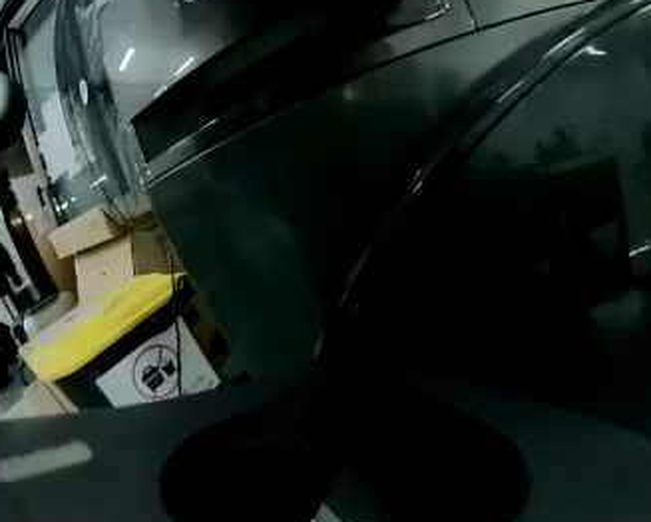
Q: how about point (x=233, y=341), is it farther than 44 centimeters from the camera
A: no
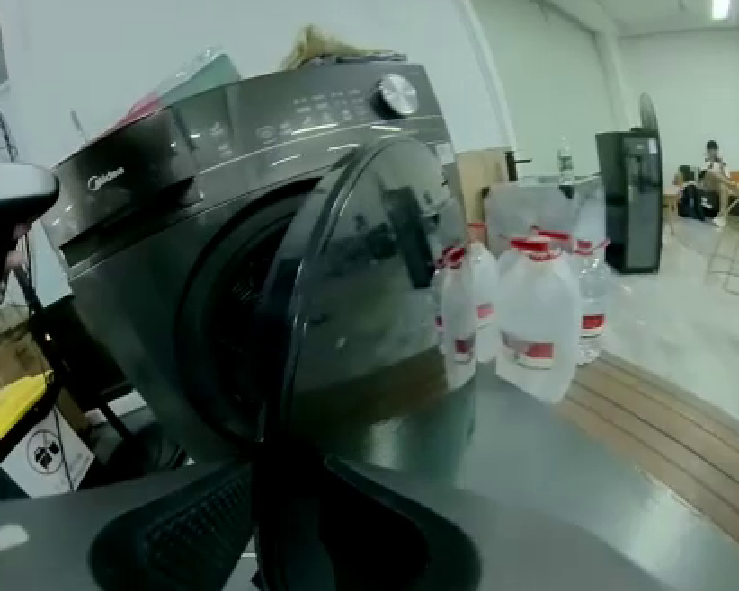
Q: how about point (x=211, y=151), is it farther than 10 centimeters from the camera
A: yes
